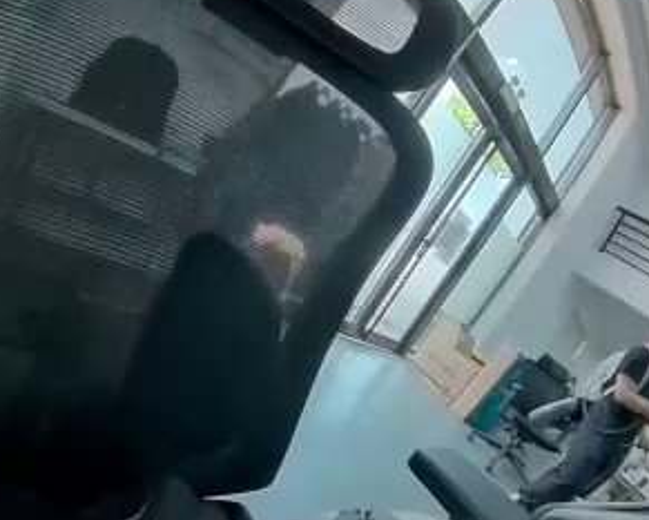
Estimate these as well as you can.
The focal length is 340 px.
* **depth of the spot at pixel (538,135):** 3308 millimetres
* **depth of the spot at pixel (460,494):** 223 millimetres
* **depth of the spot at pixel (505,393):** 2675 millimetres
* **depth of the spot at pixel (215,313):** 310 millimetres
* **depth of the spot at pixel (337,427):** 1640 millimetres
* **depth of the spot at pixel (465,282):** 3670 millimetres
